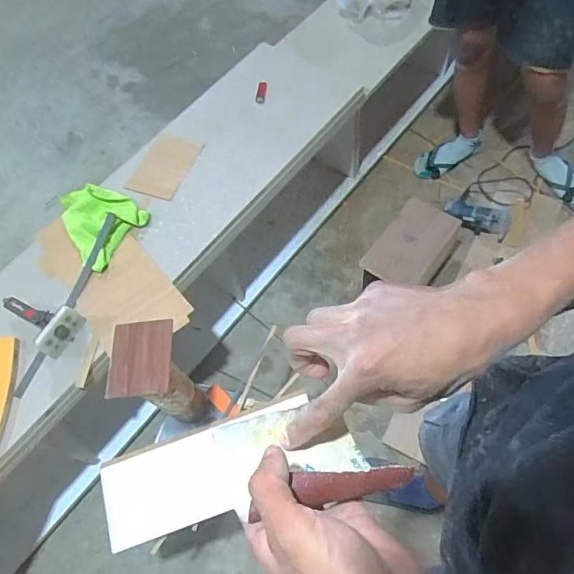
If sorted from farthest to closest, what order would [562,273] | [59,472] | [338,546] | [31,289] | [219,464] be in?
[59,472] > [31,289] > [219,464] > [562,273] > [338,546]

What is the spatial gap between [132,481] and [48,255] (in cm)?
60.8

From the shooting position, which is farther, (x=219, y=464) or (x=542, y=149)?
(x=542, y=149)

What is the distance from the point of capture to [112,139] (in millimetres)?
2113

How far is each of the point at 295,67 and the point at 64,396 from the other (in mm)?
1137

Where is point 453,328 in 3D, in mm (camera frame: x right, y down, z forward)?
(107, 26, 305)

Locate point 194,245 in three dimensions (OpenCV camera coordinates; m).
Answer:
(-0.238, -0.106, 1.232)

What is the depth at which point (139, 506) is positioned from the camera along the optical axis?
3.237ft

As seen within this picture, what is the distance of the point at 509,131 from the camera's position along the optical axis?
1.875 metres

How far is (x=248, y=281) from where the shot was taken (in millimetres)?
1592

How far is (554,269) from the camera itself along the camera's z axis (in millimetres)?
315

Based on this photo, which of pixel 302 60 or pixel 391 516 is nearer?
pixel 391 516

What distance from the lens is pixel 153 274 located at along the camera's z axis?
1.172m

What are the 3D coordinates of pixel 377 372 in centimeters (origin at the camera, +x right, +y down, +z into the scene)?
(5.7, 5.4, 30.1)

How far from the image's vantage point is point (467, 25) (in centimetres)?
125.7

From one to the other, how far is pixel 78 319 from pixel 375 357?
3.146 ft

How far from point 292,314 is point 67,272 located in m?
0.660

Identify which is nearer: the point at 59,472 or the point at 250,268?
the point at 59,472

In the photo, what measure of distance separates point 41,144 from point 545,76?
191.9cm

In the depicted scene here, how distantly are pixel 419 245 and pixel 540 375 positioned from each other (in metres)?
1.016

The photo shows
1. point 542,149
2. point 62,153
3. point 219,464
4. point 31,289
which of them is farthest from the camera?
point 62,153

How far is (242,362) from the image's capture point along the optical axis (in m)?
1.497

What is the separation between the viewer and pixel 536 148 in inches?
66.21
